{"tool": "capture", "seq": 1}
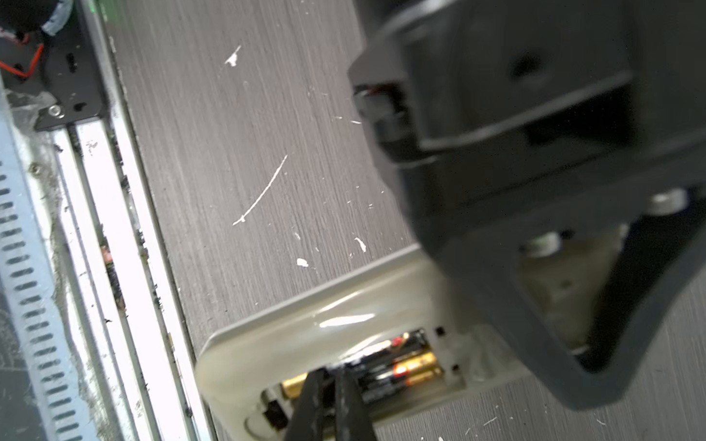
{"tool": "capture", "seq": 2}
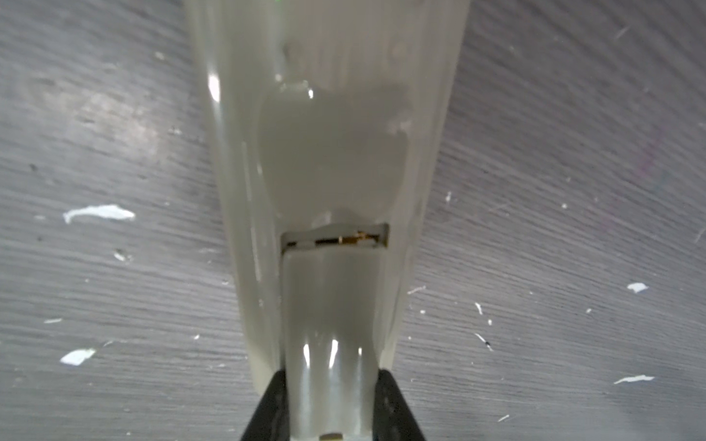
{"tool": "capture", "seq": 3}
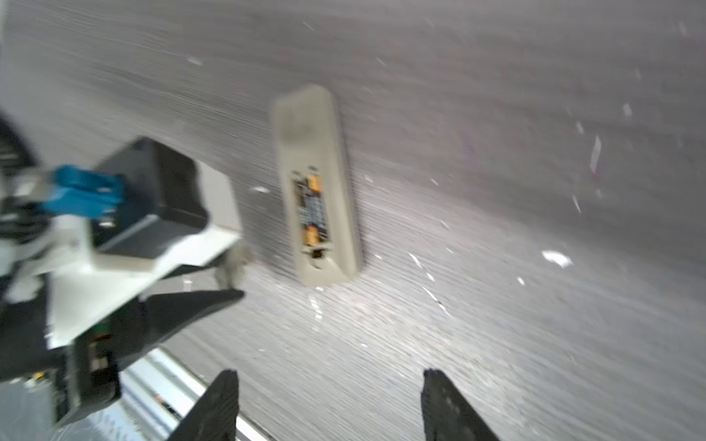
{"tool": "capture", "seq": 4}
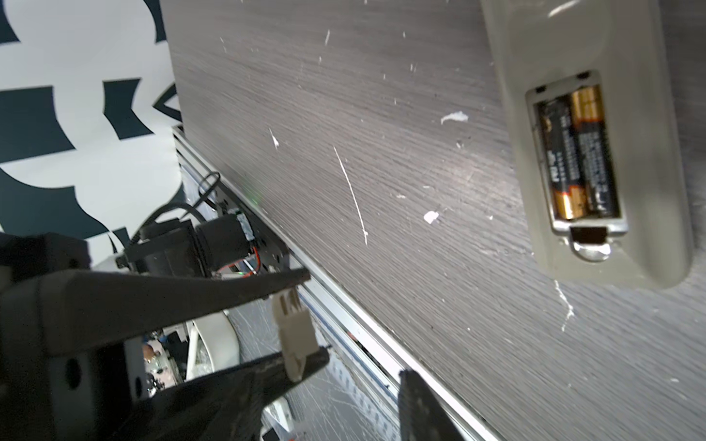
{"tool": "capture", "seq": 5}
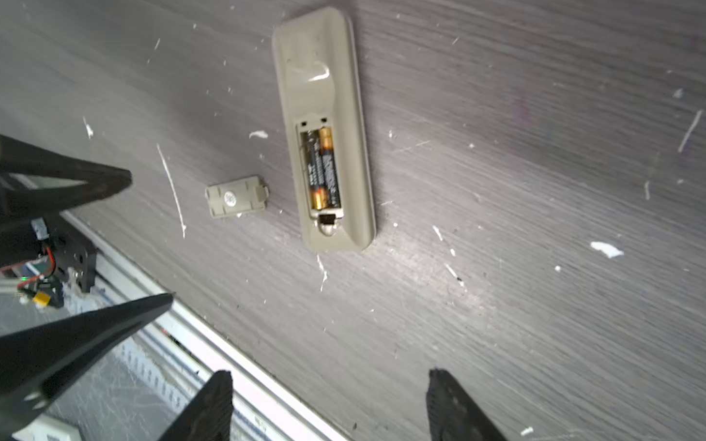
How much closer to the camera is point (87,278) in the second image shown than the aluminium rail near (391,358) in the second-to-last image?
0.206m
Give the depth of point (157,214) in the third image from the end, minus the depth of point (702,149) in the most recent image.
-0.047m
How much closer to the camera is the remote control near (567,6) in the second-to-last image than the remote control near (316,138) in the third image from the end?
0.112m
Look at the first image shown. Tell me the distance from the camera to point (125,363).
0.287m
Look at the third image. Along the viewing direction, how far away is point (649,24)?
0.172m
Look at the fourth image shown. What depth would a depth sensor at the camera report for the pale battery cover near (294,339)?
0.096m
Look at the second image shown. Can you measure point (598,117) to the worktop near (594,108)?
0.004m
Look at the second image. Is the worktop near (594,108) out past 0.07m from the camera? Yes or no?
yes
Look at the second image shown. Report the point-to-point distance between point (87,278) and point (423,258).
0.104m
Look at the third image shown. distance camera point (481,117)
0.203m
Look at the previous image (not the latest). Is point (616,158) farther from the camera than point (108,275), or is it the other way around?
point (616,158)
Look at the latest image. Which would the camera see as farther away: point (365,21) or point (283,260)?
point (283,260)
